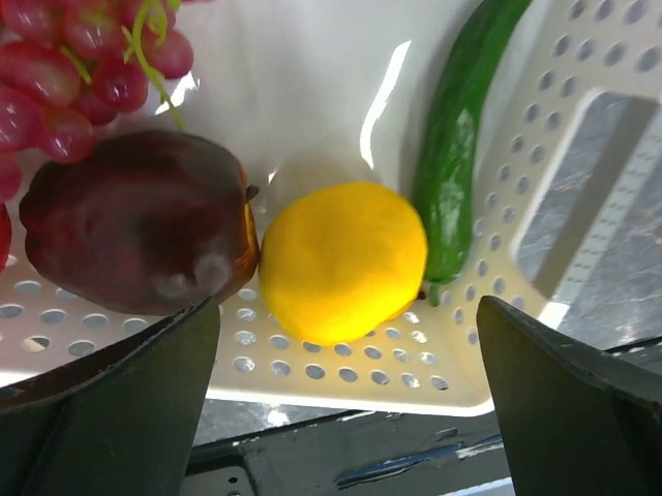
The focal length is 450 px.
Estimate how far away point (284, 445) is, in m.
0.309
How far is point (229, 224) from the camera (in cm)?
15.8
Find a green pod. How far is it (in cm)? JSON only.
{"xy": [445, 167], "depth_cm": 19.7}
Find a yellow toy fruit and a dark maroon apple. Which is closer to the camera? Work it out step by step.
Yellow toy fruit: at (344, 248), depth ≈ 17.4 cm
Dark maroon apple: at (138, 221), depth ≈ 14.7 cm
Compare the depths: 14.7 < 17.4
Closer: dark maroon apple
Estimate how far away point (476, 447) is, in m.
0.345
